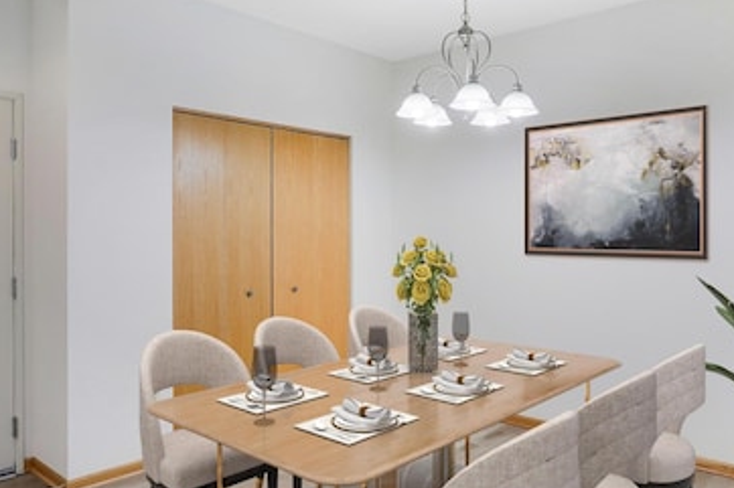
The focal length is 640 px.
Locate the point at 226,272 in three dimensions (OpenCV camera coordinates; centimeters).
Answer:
(-87, 17, 388)

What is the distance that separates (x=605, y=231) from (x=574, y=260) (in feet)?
0.87

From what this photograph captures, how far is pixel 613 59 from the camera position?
12.6ft

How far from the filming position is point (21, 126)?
3.34m

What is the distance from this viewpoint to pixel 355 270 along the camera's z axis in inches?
187

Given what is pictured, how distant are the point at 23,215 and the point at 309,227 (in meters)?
1.80

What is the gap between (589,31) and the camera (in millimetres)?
3942

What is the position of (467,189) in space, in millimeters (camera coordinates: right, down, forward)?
(695, -387, 4496)

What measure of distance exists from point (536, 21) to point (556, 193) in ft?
3.59

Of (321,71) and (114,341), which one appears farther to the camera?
(321,71)

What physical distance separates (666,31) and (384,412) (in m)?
2.92

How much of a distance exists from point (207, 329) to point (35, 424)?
1033 millimetres

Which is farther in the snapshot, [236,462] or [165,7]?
[165,7]

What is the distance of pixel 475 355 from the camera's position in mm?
2947

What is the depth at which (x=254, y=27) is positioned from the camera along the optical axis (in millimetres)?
3939

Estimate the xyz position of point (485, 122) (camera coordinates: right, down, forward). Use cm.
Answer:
(50, -52, 272)

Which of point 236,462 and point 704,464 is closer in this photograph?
point 236,462

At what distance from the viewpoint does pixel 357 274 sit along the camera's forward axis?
188 inches

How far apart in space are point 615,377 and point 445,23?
2.44m

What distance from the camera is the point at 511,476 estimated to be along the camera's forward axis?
4.49 feet

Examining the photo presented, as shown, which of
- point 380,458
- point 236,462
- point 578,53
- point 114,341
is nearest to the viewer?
point 380,458

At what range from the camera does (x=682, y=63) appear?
3602mm

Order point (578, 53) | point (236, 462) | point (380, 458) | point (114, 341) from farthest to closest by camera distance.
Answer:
1. point (578, 53)
2. point (114, 341)
3. point (236, 462)
4. point (380, 458)
